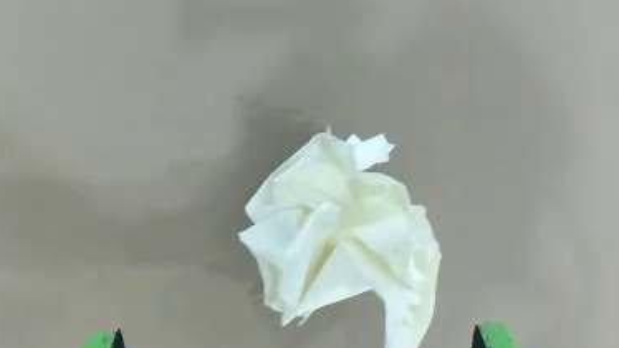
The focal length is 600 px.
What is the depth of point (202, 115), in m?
0.190
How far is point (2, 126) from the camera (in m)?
0.188
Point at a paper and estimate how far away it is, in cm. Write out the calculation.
Location: (336, 232)
Edges: (254, 192), (435, 279)
Size in pixels = sqrt((435 - 254)^2 + (279 - 192)^2) = 201 px
Real size: about 6.2 cm
Distance = focal length * real size / size in pixels = 600 * 6.2 / 201 = 18.5 cm
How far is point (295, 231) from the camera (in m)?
0.174
